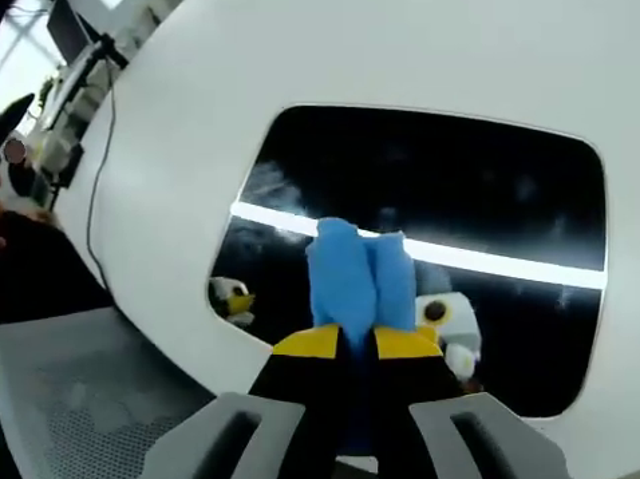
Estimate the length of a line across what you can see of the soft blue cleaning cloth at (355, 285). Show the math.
True size ≈ 4.4 cm
Edges: (311, 289), (414, 281)
Size in the image = √((414 - 311)² + (289 - 281)²) = 103 px
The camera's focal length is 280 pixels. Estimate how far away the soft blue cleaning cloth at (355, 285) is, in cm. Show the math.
Distance from the camera = focal length × true size / size in the image = 280 × 4.4 / 103 = 12.0 cm
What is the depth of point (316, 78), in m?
0.215
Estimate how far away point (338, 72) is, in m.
0.210
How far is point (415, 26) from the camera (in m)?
0.209
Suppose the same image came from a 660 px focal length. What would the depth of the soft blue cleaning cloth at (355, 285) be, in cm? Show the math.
Distance from the camera = focal length × true size / size in the image = 660 × 4.4 / 103 = 28.2 cm
